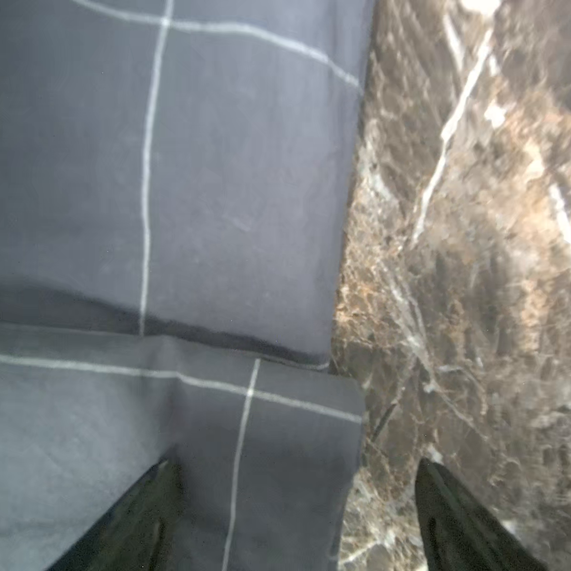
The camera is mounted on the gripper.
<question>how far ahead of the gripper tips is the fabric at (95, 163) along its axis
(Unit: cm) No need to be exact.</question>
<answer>3</answer>
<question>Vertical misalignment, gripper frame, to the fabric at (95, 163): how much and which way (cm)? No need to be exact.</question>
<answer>up by 8</answer>
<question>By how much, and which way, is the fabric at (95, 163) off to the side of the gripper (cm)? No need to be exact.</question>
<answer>left by 6</answer>
